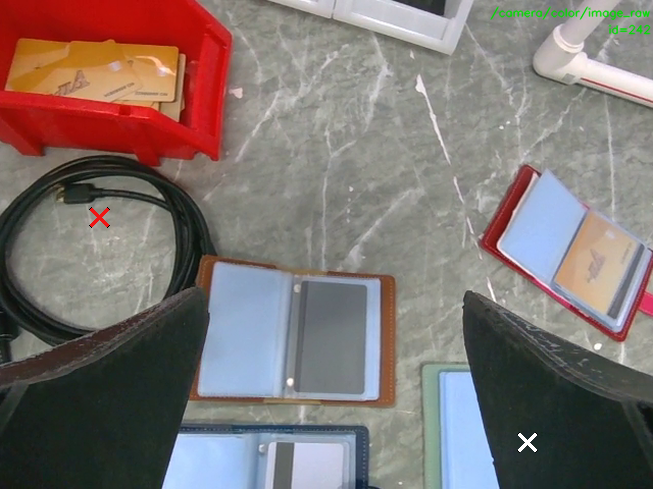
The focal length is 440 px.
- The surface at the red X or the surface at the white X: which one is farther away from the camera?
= surface at the red X
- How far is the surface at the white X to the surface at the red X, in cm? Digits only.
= 35.2
